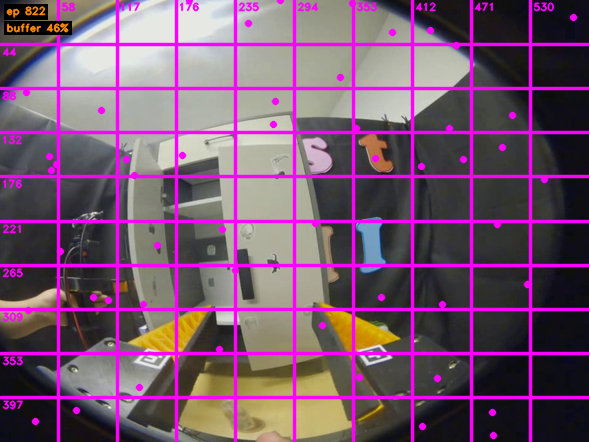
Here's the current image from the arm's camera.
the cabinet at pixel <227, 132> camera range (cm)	60.9
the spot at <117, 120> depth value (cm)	129.5
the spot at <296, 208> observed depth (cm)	55.6
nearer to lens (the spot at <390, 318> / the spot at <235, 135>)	spot at <235, 135>
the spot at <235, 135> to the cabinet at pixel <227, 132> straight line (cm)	4.4
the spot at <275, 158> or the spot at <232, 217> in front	spot at <232, 217>
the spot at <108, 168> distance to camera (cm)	62.2
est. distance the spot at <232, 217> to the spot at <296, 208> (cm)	18.1
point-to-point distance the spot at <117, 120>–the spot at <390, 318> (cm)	331.9
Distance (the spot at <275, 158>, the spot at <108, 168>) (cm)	87.3
